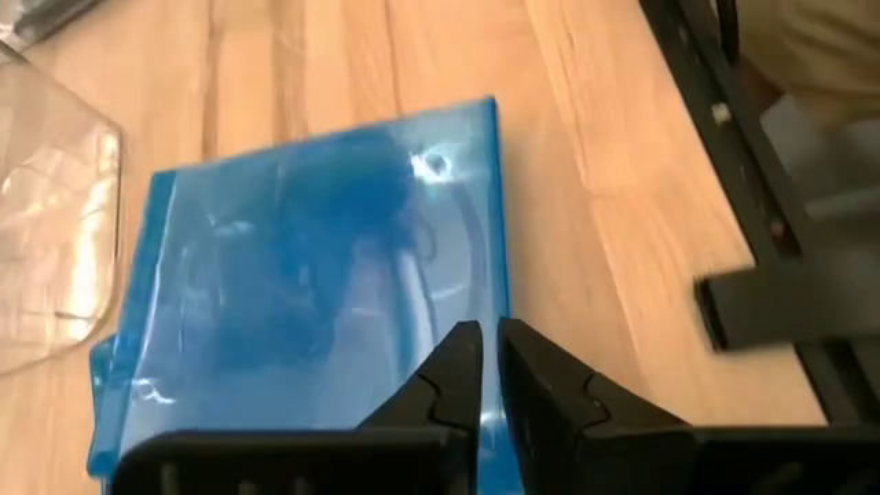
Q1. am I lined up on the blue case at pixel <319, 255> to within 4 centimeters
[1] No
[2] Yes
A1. [1]

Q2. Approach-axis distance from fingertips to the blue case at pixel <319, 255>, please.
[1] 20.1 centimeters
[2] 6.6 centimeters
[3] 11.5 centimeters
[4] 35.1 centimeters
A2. [2]

